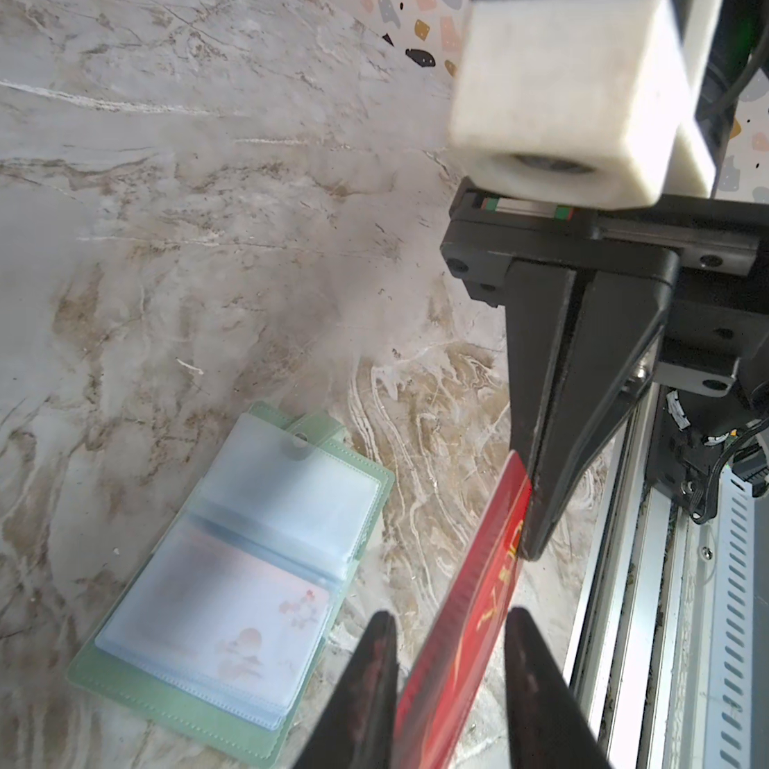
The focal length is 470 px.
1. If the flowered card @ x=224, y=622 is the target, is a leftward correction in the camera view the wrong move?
no
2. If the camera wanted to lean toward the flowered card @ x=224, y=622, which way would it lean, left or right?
left
